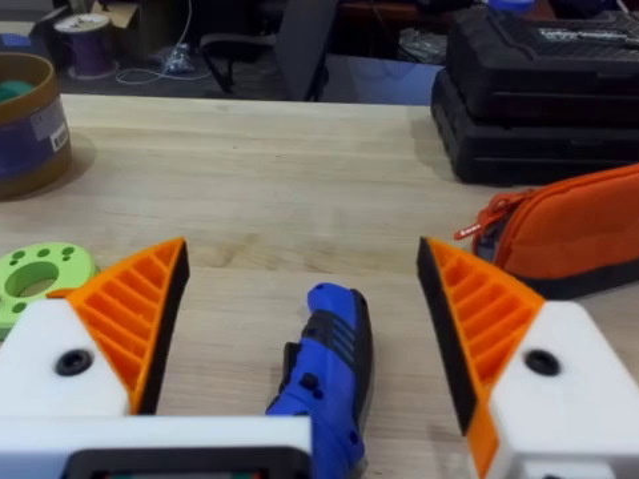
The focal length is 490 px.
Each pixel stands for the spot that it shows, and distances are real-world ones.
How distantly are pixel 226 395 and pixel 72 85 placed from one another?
116.18 inches

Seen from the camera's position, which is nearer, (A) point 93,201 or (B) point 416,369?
(B) point 416,369

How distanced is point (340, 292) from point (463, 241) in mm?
150

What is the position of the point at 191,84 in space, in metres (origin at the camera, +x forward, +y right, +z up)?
(2.751, -0.736, 0.889)

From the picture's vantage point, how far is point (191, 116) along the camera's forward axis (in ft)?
1.96

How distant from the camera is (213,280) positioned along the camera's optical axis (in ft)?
1.28

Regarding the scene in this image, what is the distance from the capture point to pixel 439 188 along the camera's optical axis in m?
0.49

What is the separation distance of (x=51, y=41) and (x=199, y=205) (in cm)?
294.7

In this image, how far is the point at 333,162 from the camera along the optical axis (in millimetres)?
522

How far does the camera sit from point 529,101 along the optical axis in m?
0.45

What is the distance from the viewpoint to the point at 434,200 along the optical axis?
476mm

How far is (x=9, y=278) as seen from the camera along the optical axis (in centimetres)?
36.0

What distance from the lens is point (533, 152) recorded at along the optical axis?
0.47 meters

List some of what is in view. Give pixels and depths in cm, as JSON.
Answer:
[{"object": "orange pouch", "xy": [617, 214], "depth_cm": 35.0}, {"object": "black case", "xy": [577, 93], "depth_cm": 44.1}, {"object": "lime-green disc", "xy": [28, 281], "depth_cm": 37.5}, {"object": "blue screwdriver", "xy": [324, 351], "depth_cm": 29.6}]

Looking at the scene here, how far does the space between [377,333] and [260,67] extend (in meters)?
2.86

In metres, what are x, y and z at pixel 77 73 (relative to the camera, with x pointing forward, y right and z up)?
(2.830, -1.436, 0.987)

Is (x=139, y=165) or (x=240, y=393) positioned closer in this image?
(x=240, y=393)

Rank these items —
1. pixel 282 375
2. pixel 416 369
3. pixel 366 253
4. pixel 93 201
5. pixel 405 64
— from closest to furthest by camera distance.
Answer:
1. pixel 282 375
2. pixel 416 369
3. pixel 366 253
4. pixel 93 201
5. pixel 405 64
